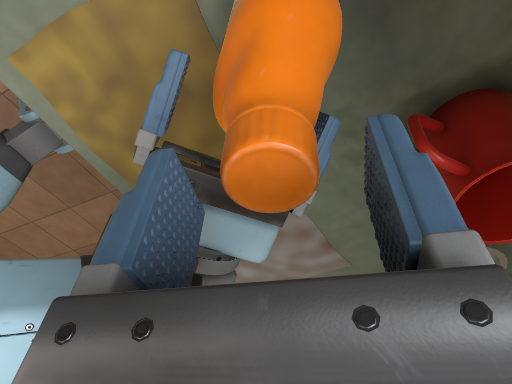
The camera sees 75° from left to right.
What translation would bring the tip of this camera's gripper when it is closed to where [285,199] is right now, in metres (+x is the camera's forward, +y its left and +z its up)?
(0.004, -0.005, -0.011)

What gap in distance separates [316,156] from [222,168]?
0.117 ft

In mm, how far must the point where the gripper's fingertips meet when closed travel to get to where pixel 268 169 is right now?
8

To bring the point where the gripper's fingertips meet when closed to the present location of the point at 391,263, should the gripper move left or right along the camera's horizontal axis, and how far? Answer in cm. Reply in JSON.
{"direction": "right", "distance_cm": 3.2}

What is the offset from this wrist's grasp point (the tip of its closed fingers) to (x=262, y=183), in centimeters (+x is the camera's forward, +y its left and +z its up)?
(-0.2, 0.5, -0.5)

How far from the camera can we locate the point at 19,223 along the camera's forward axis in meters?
1.900

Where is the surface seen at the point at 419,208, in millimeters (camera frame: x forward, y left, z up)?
(80, -39, -4)

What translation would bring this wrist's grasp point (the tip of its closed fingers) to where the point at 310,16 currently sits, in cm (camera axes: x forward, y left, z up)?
(2.1, -1.8, 7.2)

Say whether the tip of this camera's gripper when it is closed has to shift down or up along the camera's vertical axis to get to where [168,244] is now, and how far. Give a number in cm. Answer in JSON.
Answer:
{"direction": "down", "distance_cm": 2.6}

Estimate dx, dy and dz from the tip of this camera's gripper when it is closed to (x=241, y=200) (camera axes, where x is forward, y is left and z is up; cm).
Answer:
(0.5, 1.3, -1.2)

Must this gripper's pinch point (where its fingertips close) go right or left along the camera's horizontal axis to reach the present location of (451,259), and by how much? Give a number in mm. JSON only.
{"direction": "right", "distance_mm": 33}

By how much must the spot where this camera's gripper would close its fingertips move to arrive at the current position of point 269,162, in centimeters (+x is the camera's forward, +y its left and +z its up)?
(-1.0, 0.2, 0.3)

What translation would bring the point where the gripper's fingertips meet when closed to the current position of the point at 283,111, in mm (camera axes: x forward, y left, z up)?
(-2, -4, 23)

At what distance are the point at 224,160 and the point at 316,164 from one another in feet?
0.112

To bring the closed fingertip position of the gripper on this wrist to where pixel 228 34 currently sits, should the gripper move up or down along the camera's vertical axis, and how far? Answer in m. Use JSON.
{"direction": "up", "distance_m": 0.075}

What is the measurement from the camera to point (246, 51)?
15.4 cm

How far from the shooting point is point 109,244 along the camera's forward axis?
9.5cm

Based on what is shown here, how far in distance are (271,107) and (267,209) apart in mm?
41

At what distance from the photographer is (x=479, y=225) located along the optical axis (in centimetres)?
37.1

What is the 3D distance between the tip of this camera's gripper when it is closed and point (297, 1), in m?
0.082
